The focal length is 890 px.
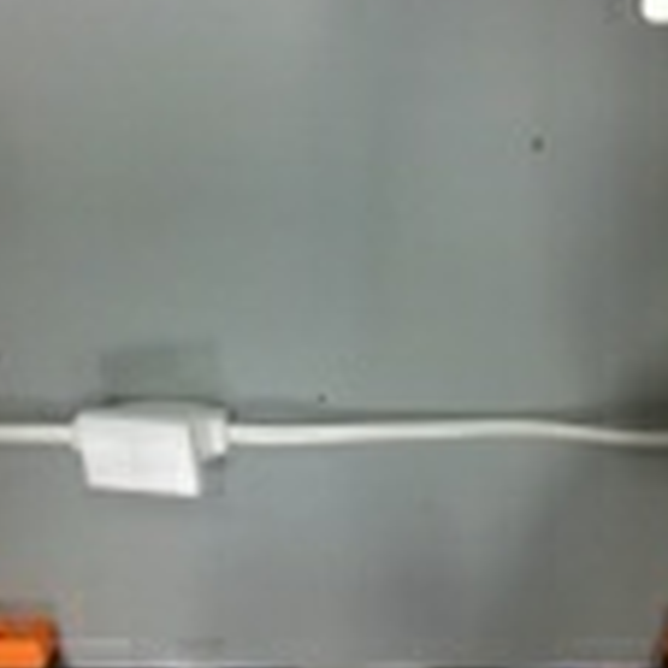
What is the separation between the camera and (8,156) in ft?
1.035

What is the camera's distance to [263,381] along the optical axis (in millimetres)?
338

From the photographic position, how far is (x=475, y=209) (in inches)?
12.26

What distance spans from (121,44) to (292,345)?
0.117 metres

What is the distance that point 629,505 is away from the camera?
34.8 centimetres

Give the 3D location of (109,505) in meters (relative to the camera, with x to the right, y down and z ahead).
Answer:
(-0.090, 0.069, 0.365)

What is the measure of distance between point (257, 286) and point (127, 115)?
0.072m

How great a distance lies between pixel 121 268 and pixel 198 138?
5.5 centimetres

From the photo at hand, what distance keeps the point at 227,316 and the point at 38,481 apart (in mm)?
107

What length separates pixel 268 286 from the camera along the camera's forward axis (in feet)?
1.067

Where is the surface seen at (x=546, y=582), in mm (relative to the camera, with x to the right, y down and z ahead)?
(87, 102, 361)

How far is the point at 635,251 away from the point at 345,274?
0.336 feet

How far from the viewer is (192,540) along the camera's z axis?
14.44 inches

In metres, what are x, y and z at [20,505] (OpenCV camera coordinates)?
(-0.125, 0.069, 0.367)

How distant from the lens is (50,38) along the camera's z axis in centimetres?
30.1

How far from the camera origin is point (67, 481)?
0.362 metres

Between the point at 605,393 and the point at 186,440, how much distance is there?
0.155 meters

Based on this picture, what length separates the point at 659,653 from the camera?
37.1 centimetres
